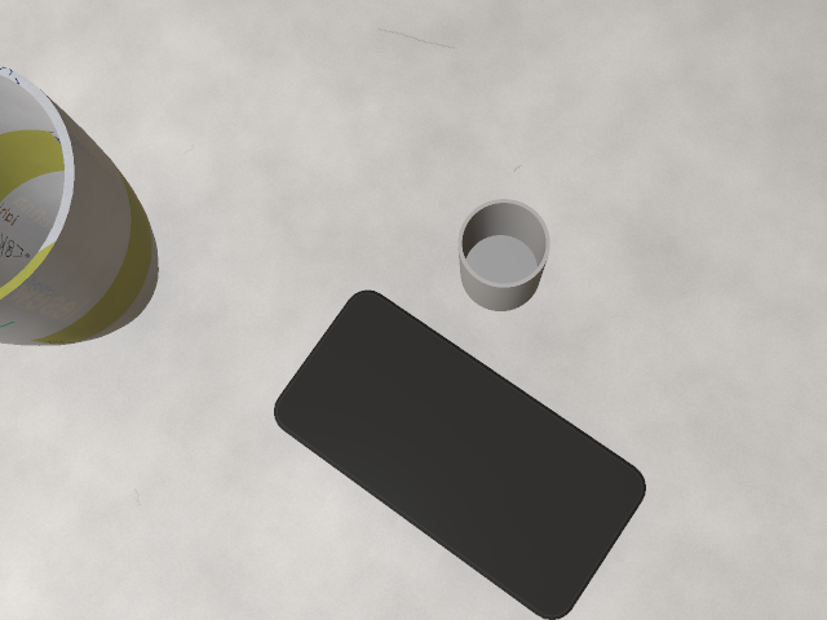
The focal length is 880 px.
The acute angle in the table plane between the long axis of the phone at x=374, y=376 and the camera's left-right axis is 35°.
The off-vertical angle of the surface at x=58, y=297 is 1°.
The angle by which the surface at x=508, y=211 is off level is 90°.
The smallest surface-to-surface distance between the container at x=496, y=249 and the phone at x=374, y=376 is 21 mm.
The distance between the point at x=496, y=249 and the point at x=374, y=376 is 77 mm.
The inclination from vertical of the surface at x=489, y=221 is 0°.
